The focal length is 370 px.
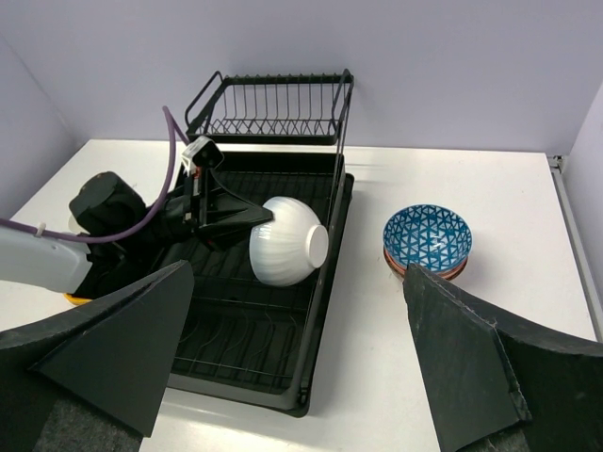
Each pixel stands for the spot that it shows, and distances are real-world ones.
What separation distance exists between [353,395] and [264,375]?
0.116 m

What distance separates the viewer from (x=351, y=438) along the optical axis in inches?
17.20

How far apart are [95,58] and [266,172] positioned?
0.470 m

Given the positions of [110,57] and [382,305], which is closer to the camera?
[382,305]

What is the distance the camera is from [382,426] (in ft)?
1.447

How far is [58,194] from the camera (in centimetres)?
84.7

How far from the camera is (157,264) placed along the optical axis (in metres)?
0.607

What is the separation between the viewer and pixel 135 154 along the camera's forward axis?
909 millimetres

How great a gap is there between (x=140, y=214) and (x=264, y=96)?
0.405 meters

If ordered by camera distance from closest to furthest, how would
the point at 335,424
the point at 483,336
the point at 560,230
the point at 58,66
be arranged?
the point at 483,336 < the point at 335,424 < the point at 560,230 < the point at 58,66

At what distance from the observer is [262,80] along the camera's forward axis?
2.419 ft

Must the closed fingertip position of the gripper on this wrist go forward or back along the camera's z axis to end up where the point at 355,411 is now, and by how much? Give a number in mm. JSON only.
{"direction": "forward", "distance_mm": 307}

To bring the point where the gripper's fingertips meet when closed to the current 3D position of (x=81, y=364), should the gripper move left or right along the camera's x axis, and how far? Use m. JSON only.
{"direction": "left", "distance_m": 0.044}

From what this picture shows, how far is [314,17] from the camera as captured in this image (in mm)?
633

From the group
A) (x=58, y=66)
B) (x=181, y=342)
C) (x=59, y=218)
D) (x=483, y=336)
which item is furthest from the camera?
(x=58, y=66)

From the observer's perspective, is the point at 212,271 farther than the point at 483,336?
Yes

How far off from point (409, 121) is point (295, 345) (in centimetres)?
48.9

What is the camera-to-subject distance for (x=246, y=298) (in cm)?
55.8

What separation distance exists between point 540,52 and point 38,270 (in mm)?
769

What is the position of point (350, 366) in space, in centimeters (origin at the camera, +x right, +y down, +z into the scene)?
(5.5, 18.8, 49.4)

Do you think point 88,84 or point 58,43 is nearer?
point 58,43

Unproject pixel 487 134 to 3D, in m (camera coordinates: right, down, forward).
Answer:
(0.346, -0.176, 0.717)

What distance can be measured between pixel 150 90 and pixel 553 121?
0.825 metres

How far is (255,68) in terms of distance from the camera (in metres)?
0.730

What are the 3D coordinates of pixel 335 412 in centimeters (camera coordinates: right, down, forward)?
(3.3, 23.2, 45.8)

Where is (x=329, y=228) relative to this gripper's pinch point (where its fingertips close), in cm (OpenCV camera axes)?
(3.4, -1.4, 38.9)

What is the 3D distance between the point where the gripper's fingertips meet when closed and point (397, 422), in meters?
0.380
